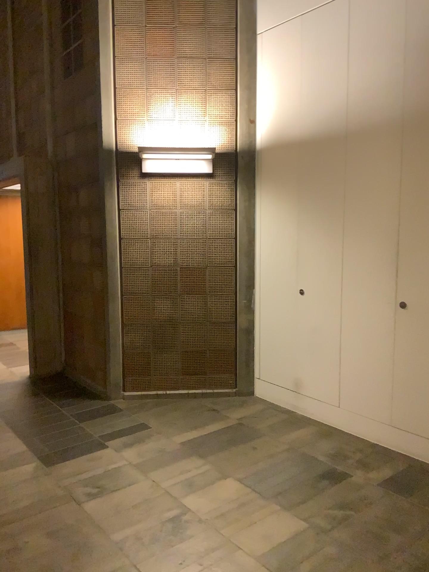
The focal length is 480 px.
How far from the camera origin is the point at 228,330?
4316 millimetres

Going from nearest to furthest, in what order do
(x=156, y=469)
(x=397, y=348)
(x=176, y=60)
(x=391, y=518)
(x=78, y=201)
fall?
(x=391, y=518) < (x=156, y=469) < (x=397, y=348) < (x=176, y=60) < (x=78, y=201)

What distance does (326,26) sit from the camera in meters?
3.49

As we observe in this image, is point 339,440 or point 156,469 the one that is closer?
point 156,469

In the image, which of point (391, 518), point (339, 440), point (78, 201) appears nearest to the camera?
point (391, 518)

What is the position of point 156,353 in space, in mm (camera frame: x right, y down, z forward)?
(-516, 662, 4289)

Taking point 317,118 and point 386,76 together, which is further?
point 317,118

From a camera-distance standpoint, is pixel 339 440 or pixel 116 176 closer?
pixel 339 440

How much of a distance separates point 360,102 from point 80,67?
2593mm

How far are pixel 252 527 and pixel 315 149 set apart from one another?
2.63m

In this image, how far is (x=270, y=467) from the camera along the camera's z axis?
9.96 ft

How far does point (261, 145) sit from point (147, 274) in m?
1.50

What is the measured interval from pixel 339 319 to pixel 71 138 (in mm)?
3000

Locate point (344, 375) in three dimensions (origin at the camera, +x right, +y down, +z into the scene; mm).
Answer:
(984, 721, 3580)

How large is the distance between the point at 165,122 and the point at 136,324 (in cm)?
177

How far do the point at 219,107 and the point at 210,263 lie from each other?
4.44 ft

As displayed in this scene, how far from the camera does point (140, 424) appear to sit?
3701 mm

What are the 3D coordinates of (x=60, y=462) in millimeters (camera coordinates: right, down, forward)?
(-998, 1190, 3092)

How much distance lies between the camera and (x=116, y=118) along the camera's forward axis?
402cm

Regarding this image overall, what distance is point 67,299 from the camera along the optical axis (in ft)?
16.1

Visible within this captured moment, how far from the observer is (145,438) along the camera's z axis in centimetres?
346

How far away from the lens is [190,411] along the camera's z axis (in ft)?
13.1

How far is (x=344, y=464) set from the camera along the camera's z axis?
3.06 m
